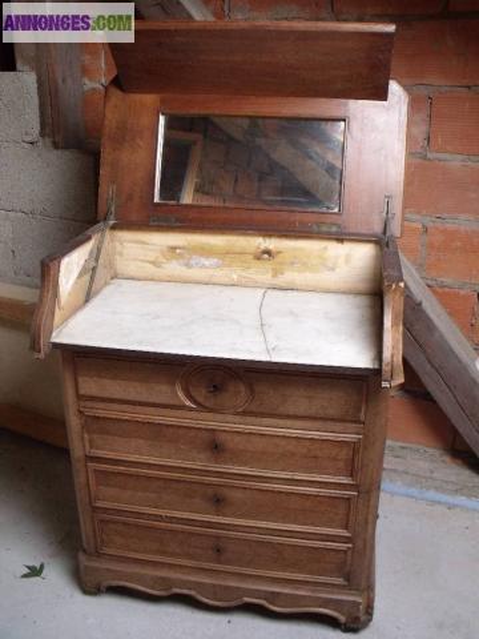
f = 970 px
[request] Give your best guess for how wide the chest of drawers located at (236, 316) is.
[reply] Around 3.0 feet across.
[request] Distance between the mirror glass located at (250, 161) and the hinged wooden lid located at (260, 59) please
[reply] Roughly 0.9 feet.
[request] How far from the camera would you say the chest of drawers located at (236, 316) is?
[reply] 7.7 feet from the camera.
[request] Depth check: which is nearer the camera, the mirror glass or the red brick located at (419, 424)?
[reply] The mirror glass is the nearer one.
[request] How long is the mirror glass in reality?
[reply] Probably 1.6 feet.
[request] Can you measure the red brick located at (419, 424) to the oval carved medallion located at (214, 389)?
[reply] Around 3.7 feet, point to point.
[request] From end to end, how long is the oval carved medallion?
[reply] 0.6 feet end to end.
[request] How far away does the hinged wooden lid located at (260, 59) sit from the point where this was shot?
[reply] I'd say 7.9 feet.
